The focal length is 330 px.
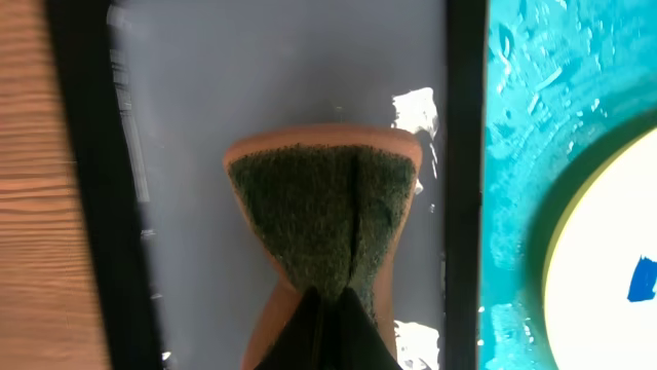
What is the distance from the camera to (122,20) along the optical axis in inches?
6.89

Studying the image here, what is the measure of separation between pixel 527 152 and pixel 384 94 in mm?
77

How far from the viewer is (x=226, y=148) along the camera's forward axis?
18.3 cm

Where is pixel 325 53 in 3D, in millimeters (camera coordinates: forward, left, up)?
(166, 3, 66)

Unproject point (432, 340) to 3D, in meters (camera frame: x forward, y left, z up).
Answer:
(0.189, -0.058, -0.088)

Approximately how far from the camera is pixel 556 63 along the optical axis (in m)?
0.158

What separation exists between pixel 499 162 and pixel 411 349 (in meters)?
0.116

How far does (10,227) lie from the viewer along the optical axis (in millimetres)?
216

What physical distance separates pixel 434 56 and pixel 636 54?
0.302ft

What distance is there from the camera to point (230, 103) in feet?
0.583

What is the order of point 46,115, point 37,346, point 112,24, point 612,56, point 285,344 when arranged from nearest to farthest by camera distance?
point 285,344 < point 612,56 < point 112,24 < point 46,115 < point 37,346

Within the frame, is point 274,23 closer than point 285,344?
No

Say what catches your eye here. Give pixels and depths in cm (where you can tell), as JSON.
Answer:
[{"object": "sponge", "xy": [323, 206]}, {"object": "black tray", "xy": [257, 82], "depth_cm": 17.4}]

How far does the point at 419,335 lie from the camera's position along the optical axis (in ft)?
0.621

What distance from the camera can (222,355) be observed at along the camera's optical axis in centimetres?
20.8

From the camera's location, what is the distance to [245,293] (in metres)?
0.198

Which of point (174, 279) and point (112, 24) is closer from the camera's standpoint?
point (112, 24)

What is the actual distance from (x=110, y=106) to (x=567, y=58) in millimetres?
232
